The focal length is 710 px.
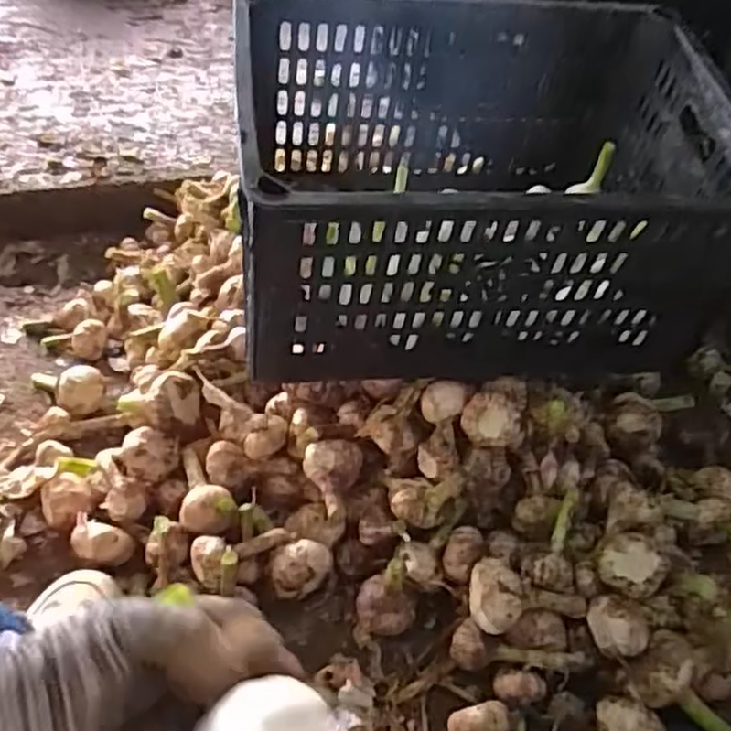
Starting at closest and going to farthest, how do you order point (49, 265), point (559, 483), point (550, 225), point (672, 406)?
point (550, 225)
point (559, 483)
point (672, 406)
point (49, 265)

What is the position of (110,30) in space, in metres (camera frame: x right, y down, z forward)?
(-0.580, -0.754, 1.624)

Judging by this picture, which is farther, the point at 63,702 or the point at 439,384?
the point at 439,384

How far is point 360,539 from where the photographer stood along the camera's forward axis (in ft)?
2.34

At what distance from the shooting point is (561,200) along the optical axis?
530mm

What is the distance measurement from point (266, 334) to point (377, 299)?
0.328 feet

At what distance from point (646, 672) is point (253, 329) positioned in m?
0.44

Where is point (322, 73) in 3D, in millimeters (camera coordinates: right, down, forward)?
(-44, -289, 722)

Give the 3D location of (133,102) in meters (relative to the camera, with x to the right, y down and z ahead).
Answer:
(-0.452, -0.507, 1.382)

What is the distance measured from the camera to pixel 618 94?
73.6 cm

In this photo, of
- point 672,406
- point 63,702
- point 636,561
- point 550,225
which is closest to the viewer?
point 63,702

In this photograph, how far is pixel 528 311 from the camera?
0.65 metres

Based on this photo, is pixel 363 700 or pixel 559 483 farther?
pixel 559 483

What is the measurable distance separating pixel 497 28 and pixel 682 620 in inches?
23.14

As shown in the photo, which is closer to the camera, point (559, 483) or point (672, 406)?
point (559, 483)

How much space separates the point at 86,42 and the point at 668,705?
1.63 m

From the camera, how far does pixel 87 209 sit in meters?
1.17

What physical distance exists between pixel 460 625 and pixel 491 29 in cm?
56.6

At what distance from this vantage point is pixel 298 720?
0.788 ft

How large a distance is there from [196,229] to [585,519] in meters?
0.70

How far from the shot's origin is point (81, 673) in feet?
0.80

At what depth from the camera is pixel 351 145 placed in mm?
787

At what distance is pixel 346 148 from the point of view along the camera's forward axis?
0.79m
